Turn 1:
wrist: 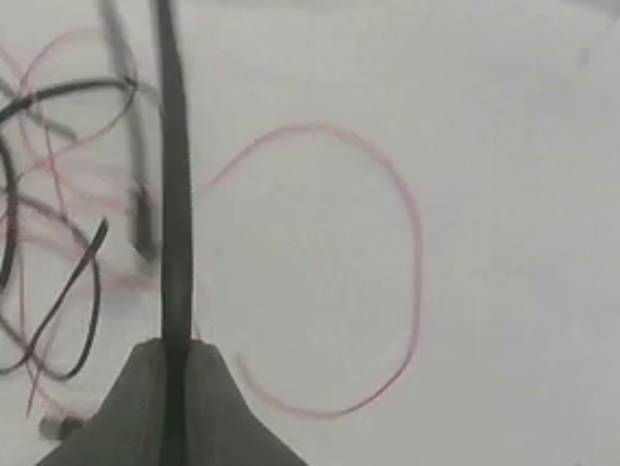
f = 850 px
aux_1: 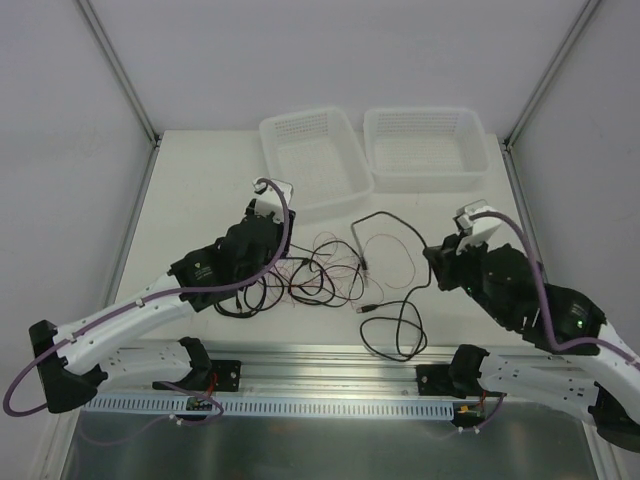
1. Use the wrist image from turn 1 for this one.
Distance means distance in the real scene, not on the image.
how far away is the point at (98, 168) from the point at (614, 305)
About 29.4 cm.
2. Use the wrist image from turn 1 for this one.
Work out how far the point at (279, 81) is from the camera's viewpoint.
Maybe 51.9 cm.
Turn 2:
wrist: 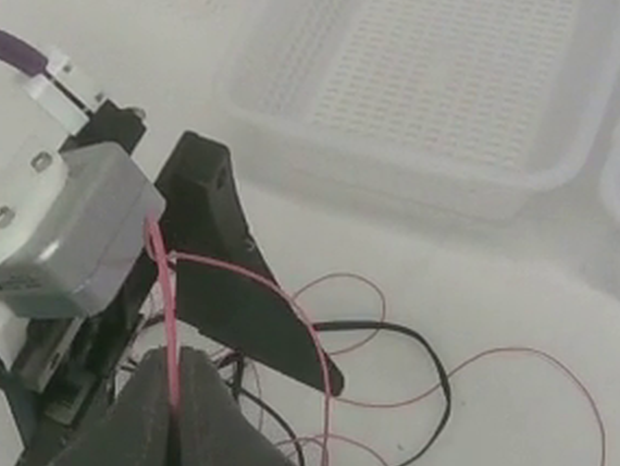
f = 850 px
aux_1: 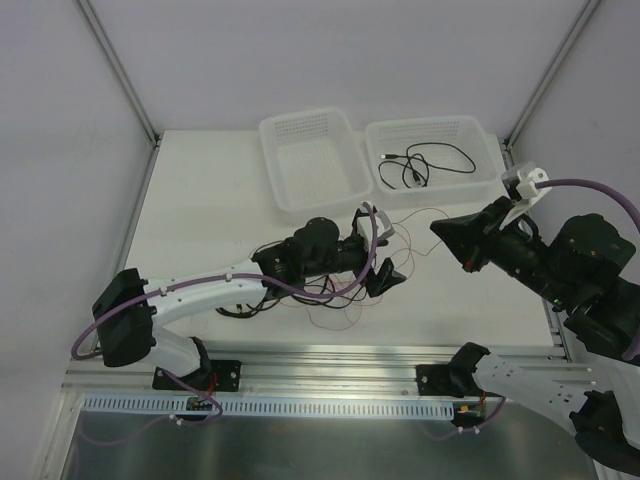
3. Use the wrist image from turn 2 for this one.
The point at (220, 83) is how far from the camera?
It's about 63.7 cm away.
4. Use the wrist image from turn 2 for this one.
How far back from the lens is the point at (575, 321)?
Around 62.2 cm.
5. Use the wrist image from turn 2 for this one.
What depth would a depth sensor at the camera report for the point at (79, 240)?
Approximately 21.1 cm.
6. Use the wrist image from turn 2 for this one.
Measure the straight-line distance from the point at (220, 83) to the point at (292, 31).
11.2 cm or so.
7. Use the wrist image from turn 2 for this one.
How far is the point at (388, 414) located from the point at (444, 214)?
~17.0 cm
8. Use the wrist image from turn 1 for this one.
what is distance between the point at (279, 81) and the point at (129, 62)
About 9.3 cm.
